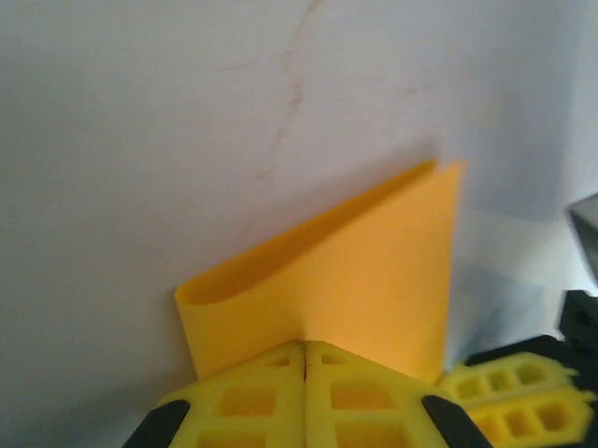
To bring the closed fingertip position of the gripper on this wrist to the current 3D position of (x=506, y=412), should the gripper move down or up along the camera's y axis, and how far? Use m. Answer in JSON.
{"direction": "down", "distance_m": 0.035}

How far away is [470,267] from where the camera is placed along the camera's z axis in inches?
6.20

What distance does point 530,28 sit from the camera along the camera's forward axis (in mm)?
146

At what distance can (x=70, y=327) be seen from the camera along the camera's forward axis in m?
0.06

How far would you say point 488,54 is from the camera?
0.13 m

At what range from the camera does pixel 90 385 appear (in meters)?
0.07

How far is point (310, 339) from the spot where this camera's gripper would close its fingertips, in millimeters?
6

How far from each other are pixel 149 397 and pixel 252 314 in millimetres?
26

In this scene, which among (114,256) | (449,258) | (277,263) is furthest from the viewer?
(449,258)

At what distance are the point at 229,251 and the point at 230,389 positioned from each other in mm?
27

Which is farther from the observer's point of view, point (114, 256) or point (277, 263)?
point (277, 263)

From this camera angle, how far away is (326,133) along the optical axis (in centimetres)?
8.9

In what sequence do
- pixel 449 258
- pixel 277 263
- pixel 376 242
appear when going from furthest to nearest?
pixel 449 258 > pixel 376 242 > pixel 277 263

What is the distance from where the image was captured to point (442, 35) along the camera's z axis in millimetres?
110

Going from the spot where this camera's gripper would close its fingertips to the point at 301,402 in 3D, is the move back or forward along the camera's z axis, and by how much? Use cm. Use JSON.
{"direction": "back", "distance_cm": 3.0}

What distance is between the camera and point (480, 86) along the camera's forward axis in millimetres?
131

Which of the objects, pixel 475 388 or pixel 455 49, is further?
pixel 475 388

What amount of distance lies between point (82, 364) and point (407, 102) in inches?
3.97

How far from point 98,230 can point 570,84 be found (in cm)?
22.7

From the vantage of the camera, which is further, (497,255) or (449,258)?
(497,255)

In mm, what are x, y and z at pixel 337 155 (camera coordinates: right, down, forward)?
(10, -17, 93)

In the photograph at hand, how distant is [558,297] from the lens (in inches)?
10.53

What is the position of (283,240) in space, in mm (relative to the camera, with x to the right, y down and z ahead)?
(-4, 4, 87)

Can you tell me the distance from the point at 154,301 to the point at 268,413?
0.03 m

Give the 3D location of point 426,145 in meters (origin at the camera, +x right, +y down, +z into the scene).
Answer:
(0.040, -0.025, 0.116)

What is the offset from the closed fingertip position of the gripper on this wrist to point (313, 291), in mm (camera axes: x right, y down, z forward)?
(2, -18, 0)

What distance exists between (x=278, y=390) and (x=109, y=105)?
5.8cm
